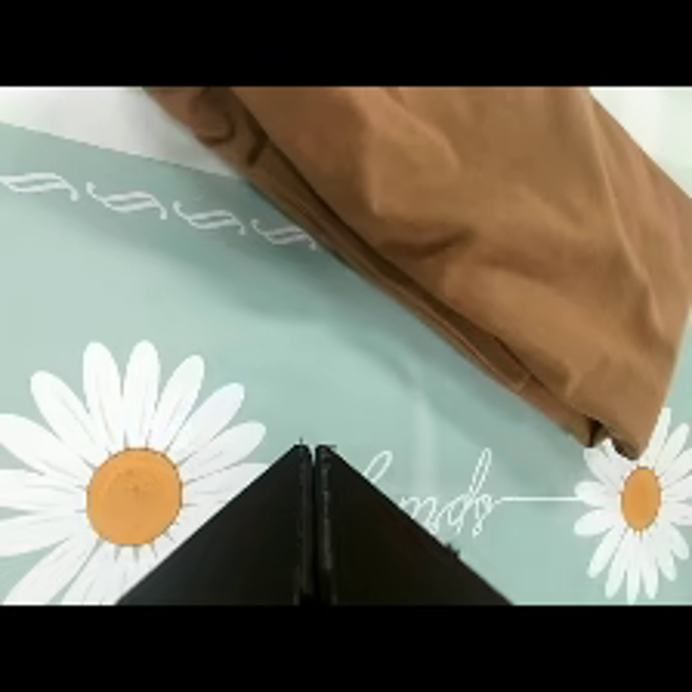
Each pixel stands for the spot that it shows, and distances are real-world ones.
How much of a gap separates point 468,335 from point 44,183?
0.686 ft

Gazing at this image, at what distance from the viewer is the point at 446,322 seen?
1.203ft

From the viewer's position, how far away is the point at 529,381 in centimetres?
39.7

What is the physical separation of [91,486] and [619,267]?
0.29 m

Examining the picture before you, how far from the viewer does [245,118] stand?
0.31 meters

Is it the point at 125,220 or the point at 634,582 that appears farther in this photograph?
the point at 634,582

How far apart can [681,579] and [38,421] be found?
405mm

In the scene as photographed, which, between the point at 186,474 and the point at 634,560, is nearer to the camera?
the point at 186,474

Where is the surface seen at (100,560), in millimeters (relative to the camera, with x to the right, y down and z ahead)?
(-83, 76, 277)

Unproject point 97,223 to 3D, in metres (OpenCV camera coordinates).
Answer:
(-0.085, -0.051, 0.279)

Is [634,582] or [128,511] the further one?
[634,582]

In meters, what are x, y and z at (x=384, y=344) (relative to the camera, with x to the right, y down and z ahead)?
(0.029, -0.006, 0.350)

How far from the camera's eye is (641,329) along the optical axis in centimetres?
41.5

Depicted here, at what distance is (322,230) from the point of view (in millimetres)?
331

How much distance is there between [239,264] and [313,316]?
4.2 centimetres

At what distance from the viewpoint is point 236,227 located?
12.18 inches

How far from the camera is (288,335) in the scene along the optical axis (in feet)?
1.06

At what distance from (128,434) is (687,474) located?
0.37m

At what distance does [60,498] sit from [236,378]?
83 millimetres

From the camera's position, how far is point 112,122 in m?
0.28

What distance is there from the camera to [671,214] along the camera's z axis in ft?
1.50
